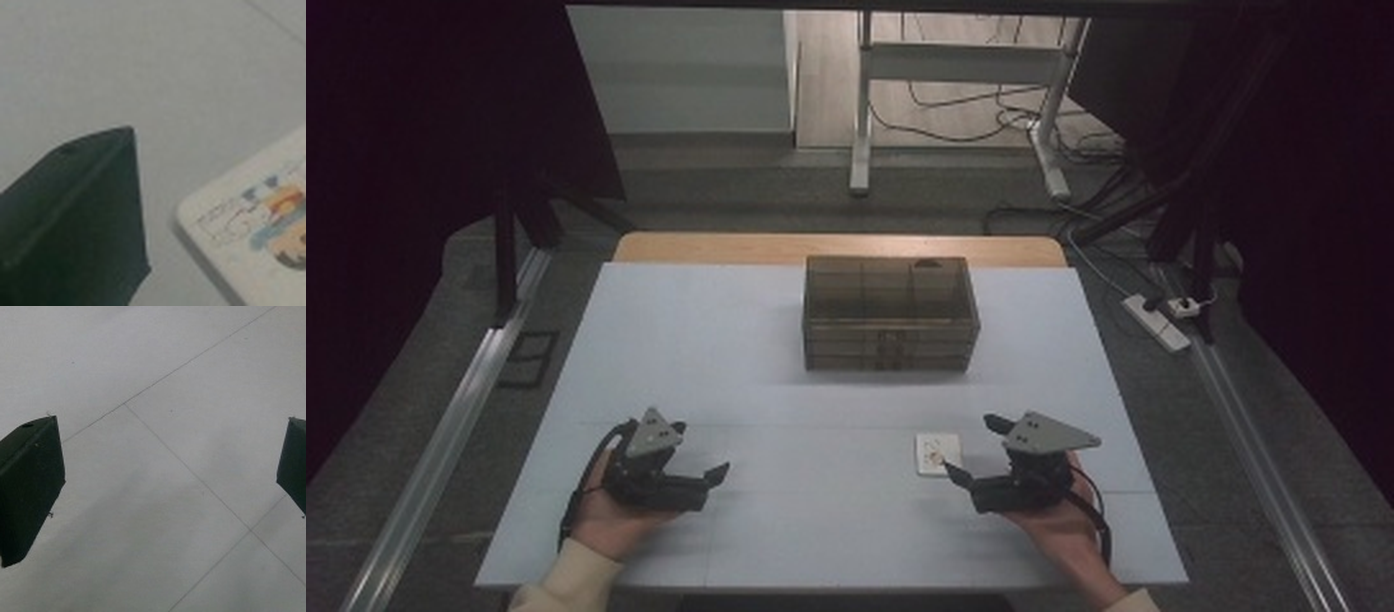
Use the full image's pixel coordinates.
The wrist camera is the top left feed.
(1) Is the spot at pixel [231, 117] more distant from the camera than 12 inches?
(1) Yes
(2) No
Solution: (2) No
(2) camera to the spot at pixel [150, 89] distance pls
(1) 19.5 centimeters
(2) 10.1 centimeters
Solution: (1) 19.5 centimeters
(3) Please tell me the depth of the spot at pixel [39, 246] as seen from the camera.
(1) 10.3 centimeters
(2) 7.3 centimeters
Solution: (2) 7.3 centimeters
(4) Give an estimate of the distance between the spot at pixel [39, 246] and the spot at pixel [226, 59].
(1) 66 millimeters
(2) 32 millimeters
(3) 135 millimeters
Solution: (3) 135 millimeters
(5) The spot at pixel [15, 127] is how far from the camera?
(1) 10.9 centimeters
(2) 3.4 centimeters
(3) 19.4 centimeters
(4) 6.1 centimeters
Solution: (3) 19.4 centimeters
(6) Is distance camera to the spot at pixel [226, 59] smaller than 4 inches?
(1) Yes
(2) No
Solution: (2) No
